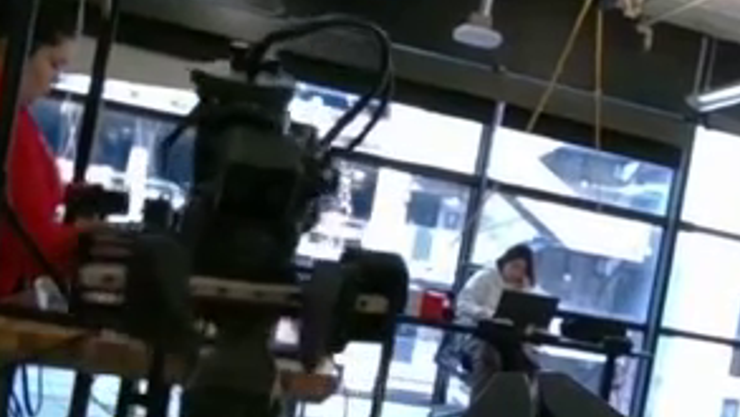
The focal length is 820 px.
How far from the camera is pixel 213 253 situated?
50.4 centimetres

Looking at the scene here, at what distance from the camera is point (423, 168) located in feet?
15.86

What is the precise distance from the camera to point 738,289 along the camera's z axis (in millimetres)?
4897

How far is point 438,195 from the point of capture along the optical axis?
190.03 inches

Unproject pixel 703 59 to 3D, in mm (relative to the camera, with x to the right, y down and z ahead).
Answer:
(2055, -922, 4943)

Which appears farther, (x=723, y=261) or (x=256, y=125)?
(x=723, y=261)

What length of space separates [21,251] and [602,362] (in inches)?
135.92

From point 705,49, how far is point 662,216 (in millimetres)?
1062

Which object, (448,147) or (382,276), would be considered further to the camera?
(448,147)

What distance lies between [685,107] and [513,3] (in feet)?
4.02

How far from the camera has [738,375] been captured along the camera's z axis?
4.85m

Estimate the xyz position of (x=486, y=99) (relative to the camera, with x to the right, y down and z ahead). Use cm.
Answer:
(69.2, -63.4, 485.7)

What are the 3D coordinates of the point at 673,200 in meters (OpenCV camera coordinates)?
(1.866, -0.051, 4.906)

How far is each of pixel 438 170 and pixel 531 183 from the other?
0.56 m

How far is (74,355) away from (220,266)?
1270 mm

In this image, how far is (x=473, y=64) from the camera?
4.84m

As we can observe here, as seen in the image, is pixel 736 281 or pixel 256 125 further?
pixel 736 281

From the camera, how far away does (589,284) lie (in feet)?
15.93

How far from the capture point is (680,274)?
4883mm

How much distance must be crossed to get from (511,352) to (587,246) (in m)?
0.97

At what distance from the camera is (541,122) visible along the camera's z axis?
4877 millimetres
